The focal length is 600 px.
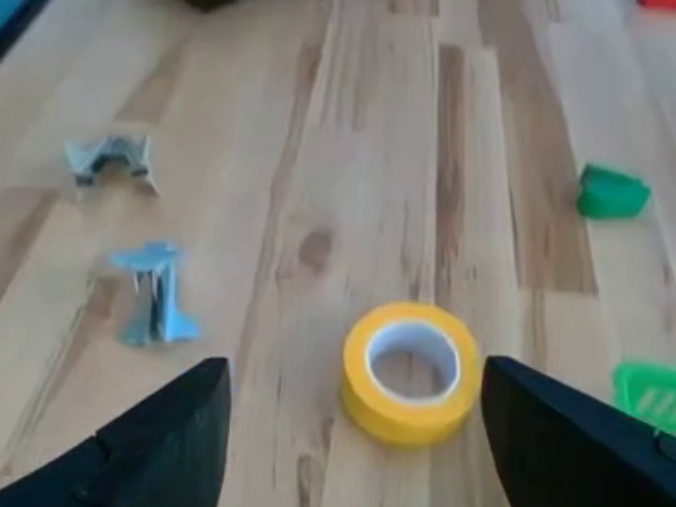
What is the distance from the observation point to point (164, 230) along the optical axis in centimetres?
33.6

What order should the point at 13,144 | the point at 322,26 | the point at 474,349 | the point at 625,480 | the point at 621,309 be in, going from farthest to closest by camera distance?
1. the point at 322,26
2. the point at 13,144
3. the point at 621,309
4. the point at 474,349
5. the point at 625,480

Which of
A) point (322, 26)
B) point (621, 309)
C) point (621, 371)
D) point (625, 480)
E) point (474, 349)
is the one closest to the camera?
point (625, 480)

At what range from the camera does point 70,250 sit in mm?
322

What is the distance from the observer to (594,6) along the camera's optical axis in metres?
0.52

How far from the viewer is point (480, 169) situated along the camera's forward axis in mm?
384

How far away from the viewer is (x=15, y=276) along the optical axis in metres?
0.31

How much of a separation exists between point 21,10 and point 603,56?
1.516 ft

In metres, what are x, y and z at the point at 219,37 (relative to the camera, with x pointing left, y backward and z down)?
(0.092, -0.461, -0.166)

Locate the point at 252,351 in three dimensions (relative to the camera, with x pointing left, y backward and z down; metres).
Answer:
(0.042, -0.291, 0.048)

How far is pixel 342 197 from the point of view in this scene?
36.1cm

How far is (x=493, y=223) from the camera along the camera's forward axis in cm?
35.5

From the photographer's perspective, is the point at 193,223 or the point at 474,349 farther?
the point at 193,223

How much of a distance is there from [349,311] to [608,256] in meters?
0.15

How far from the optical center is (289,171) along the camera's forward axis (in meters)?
0.37

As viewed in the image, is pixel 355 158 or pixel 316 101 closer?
pixel 355 158

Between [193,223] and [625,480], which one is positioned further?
[193,223]

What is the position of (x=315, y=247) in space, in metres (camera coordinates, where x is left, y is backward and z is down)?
(0.013, -0.335, -0.003)

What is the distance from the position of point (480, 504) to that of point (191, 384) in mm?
201

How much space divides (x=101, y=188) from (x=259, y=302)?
128 millimetres

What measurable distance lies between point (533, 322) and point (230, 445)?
0.543ft

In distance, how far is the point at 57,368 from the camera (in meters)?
0.28

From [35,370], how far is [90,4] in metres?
0.34
